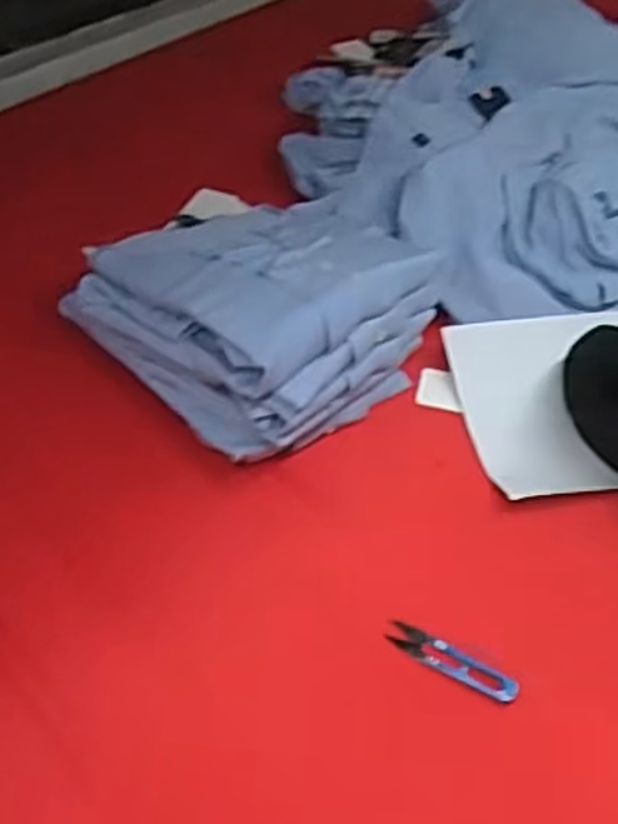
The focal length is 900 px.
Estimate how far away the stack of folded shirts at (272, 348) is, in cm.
79.8
